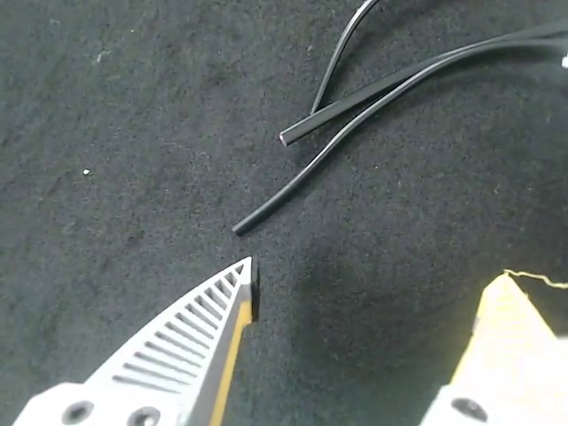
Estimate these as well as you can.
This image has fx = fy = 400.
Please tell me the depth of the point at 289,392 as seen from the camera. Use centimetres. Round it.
14 cm
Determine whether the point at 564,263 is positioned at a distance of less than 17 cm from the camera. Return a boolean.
True
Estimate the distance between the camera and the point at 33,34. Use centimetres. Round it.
19 cm
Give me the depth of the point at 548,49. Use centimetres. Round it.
15 cm
